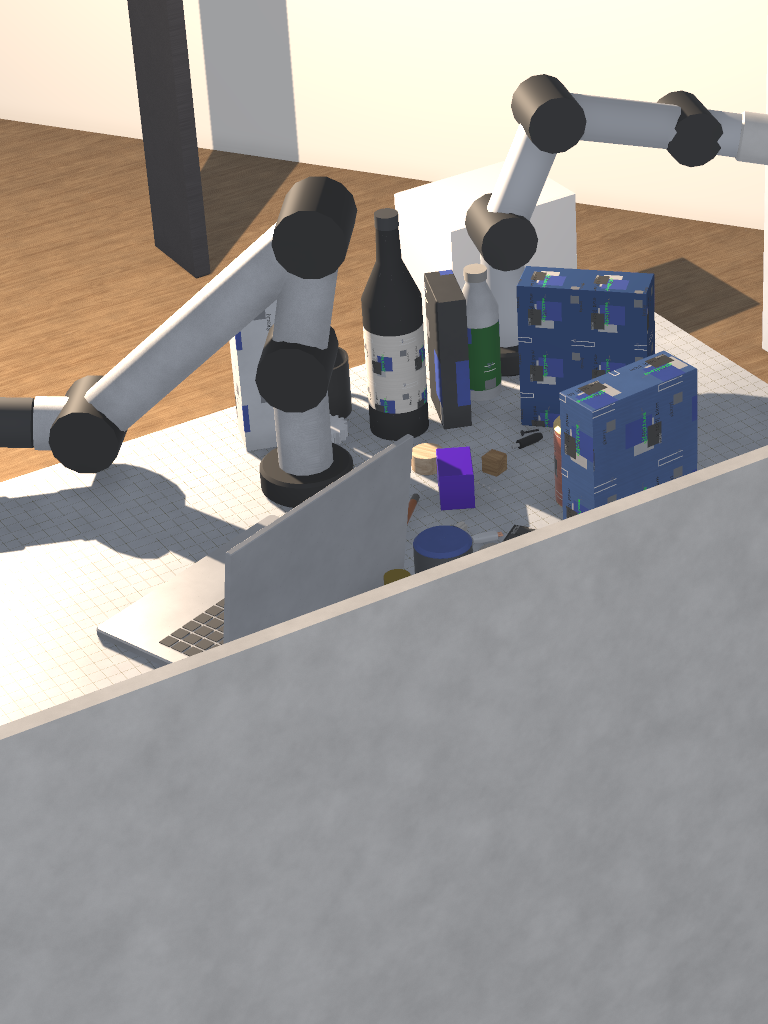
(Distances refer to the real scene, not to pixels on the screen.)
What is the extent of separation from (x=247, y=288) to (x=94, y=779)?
2.881 ft

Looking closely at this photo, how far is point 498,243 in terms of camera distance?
344.8cm

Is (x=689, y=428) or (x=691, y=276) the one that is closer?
(x=689, y=428)

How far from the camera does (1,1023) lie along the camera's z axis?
99.73 inches

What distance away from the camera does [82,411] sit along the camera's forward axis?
329.9cm

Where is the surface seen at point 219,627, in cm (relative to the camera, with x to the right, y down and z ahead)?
(-18.7, 13.2, 305.0)

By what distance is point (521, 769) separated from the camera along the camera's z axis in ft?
9.005

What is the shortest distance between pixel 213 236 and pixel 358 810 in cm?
351.2

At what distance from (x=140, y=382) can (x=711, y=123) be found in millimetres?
847

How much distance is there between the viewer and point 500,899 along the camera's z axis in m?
2.813

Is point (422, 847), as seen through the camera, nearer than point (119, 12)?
Yes

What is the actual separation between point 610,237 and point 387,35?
0.703 metres

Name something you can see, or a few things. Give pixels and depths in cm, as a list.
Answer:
- cube (494, 462): 331.6 cm
- cylinder (425, 458): 332.7 cm

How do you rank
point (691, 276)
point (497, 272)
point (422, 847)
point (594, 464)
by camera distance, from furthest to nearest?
1. point (691, 276)
2. point (497, 272)
3. point (594, 464)
4. point (422, 847)

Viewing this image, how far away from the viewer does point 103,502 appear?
332.8cm

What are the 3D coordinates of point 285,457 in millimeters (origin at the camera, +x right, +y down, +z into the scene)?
(-121, -67, 3283)

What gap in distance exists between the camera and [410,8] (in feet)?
19.695

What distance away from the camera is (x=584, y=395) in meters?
3.064
